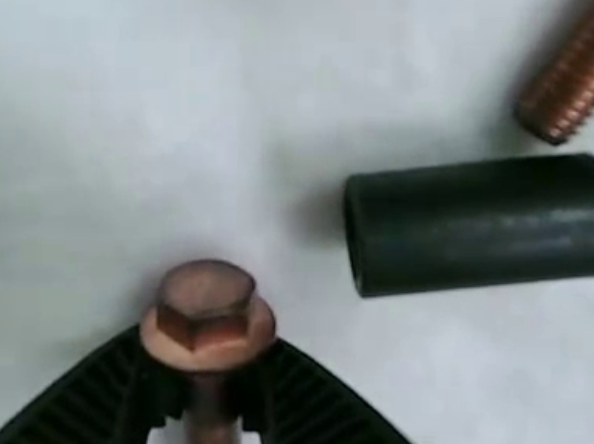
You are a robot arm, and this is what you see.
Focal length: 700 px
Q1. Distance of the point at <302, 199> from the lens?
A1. 0.108 m

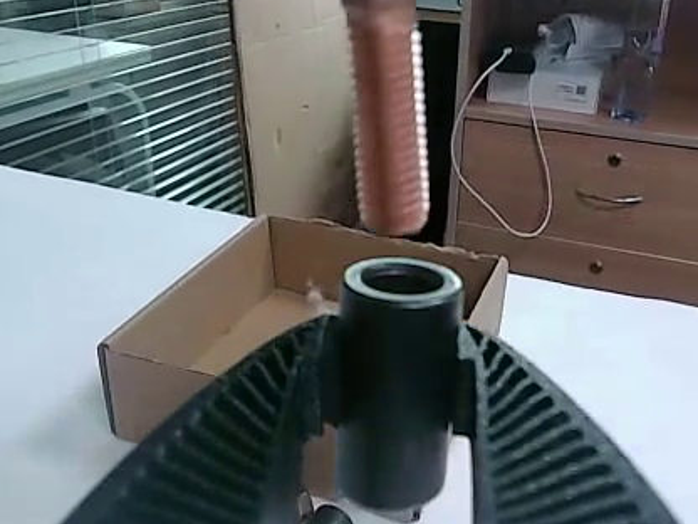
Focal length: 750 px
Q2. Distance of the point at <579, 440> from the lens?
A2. 0.099 m

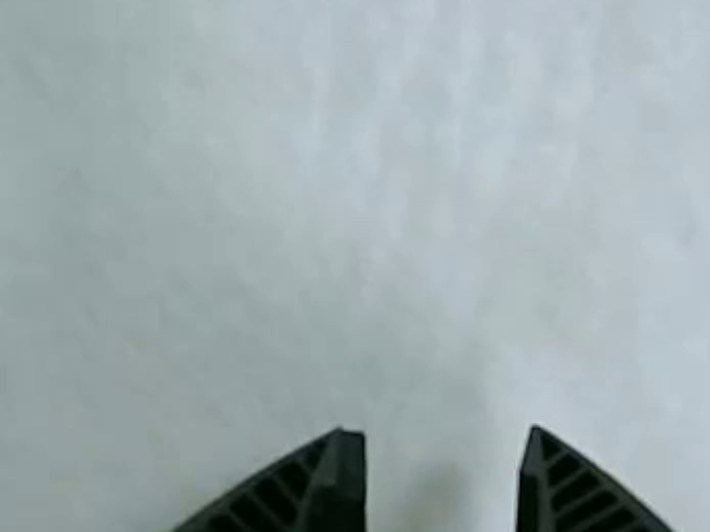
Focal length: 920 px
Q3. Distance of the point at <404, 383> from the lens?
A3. 0.145 m

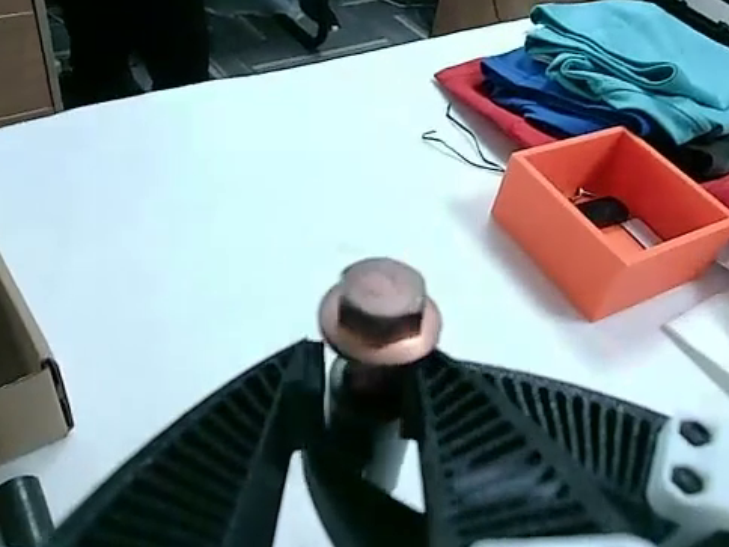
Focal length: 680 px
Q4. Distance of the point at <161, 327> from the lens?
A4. 0.357 m

